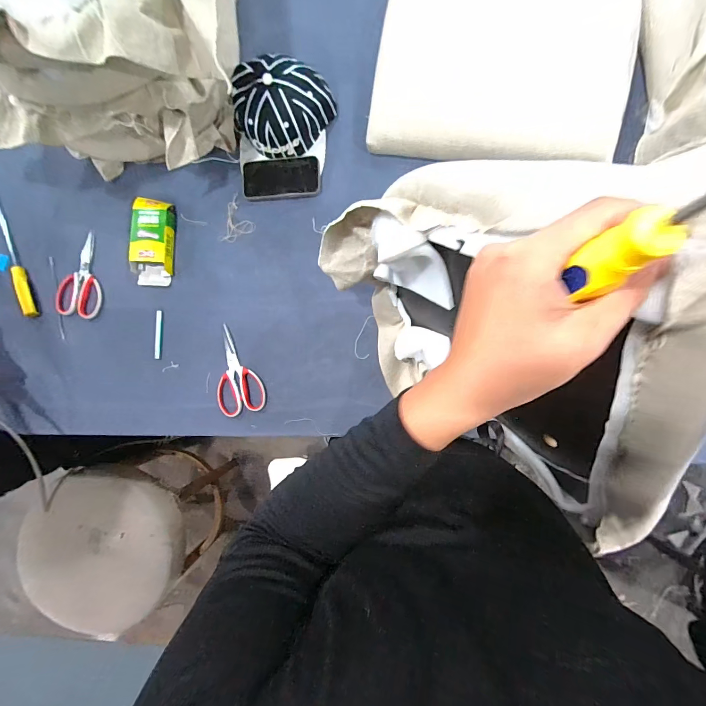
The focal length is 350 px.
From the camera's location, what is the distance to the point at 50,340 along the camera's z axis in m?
0.83

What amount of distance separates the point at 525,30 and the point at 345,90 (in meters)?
0.35

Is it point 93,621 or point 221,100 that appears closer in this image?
point 221,100

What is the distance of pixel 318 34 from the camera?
2.481 ft

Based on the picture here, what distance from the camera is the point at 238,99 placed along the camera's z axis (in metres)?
0.68

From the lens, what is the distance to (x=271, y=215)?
2.466ft

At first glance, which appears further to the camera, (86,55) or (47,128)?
(47,128)

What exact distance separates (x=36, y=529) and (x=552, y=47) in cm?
161.9

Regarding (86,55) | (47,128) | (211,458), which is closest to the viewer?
(86,55)

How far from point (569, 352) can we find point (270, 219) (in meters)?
0.69

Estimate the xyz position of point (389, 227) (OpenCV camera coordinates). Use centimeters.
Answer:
(4.2, -14.8, 42.7)

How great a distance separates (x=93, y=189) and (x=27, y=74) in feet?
0.97

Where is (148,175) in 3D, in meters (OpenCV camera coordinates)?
(-0.435, -0.375, 0.762)

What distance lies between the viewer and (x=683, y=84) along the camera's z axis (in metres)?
0.60

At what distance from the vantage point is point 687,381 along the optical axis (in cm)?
25.8

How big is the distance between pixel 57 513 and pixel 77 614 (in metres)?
0.32

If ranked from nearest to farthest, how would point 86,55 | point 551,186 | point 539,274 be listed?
point 539,274
point 551,186
point 86,55

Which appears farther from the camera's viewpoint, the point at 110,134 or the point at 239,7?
the point at 239,7

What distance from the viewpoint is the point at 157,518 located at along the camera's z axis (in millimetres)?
1020

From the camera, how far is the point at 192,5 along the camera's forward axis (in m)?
0.48

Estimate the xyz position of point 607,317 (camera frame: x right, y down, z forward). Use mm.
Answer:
(137, -19, 195)

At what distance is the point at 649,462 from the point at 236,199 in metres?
0.80

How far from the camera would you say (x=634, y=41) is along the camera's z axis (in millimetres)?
659
